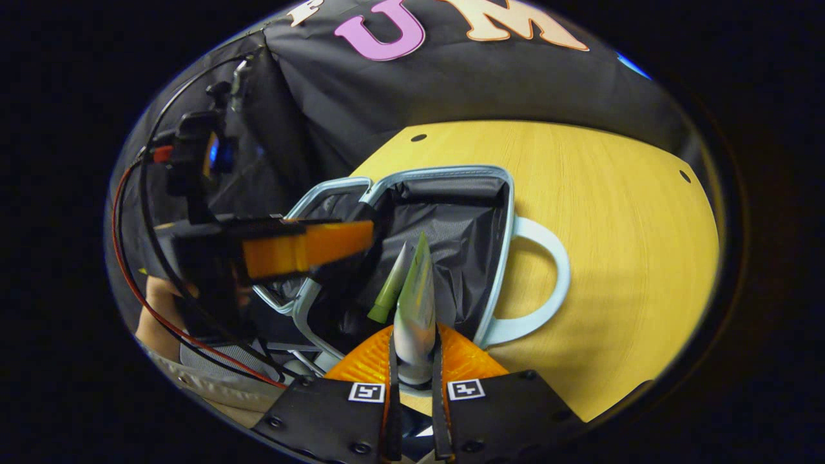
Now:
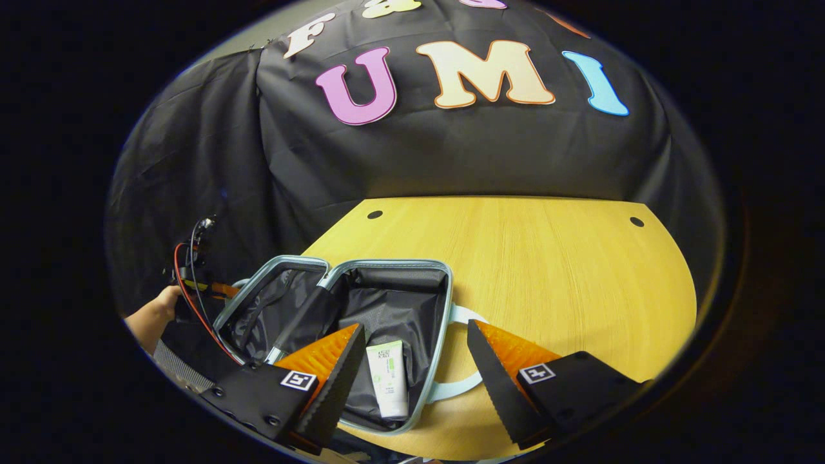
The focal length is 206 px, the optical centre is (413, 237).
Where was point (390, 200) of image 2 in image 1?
[433, 125]
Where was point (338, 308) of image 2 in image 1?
[382, 227]
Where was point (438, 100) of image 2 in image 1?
[470, 34]
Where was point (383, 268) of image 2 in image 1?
[432, 178]
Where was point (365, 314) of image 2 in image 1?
[412, 231]
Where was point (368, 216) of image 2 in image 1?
[412, 140]
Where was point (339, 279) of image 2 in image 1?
[384, 194]
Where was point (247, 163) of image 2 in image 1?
[276, 113]
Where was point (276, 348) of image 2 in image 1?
[309, 278]
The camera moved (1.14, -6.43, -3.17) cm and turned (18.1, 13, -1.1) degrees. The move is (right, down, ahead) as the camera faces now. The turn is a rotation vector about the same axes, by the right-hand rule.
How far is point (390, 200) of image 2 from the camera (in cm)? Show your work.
In image 1: (433, 125)
Lens distortion: too large to triangulate
Depth by eye ≈ 78.3 cm
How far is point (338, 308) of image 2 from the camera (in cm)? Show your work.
In image 1: (382, 227)
Lens distortion: too large to triangulate
Depth by eye ≈ 34.1 cm
